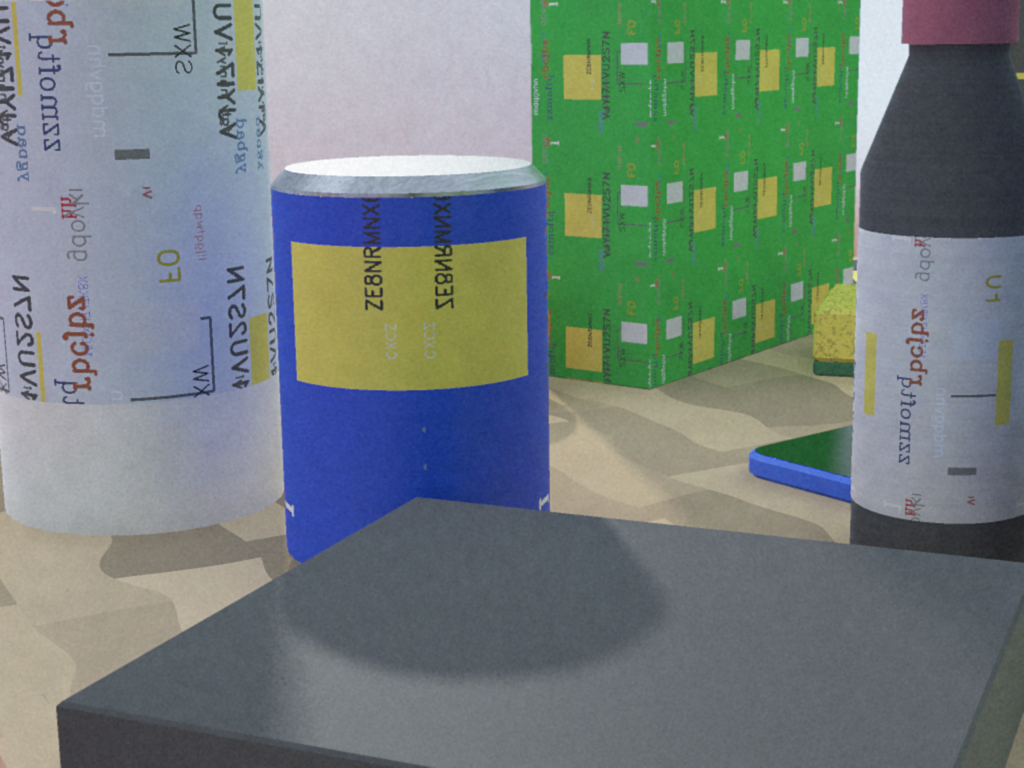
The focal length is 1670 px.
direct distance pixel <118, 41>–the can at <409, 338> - 12.7 cm
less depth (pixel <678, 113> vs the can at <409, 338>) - the can at <409, 338>
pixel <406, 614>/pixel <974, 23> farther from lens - pixel <974, 23>
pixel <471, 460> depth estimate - 43.2 cm
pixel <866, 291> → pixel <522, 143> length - 426.3 cm
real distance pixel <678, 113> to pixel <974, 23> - 25.4 cm
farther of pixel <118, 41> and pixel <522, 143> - pixel <522, 143>
